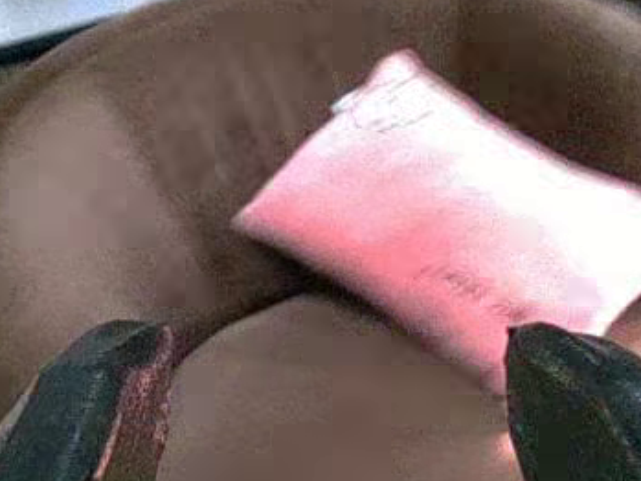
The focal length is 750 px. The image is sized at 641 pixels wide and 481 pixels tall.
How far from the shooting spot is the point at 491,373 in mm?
655

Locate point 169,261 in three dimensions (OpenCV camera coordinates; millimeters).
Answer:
(-166, 24, 822)

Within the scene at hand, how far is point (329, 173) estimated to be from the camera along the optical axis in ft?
2.58

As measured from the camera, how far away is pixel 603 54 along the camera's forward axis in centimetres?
81.9

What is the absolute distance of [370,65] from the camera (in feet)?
2.93

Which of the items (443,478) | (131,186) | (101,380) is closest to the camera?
(101,380)

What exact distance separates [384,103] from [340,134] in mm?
58

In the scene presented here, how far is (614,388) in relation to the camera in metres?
0.08

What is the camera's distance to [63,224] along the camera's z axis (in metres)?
0.72

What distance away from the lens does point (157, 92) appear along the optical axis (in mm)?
844

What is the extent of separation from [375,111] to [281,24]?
0.18 metres

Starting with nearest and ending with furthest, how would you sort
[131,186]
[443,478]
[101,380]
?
1. [101,380]
2. [443,478]
3. [131,186]

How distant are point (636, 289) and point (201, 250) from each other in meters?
0.45

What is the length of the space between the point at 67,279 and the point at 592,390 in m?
0.68

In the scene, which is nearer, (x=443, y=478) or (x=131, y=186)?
(x=443, y=478)

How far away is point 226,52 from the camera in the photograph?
34.54 inches

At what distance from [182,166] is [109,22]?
0.21 metres

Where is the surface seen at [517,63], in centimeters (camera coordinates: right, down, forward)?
(21.9, -19.7, 86.0)

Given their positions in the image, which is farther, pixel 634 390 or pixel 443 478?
pixel 443 478

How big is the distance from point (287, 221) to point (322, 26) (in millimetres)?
259

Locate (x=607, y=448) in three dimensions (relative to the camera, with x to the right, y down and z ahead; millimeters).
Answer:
(28, 21, 74)

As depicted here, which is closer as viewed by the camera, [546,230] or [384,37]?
[546,230]

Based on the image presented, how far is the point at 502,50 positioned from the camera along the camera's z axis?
870 mm
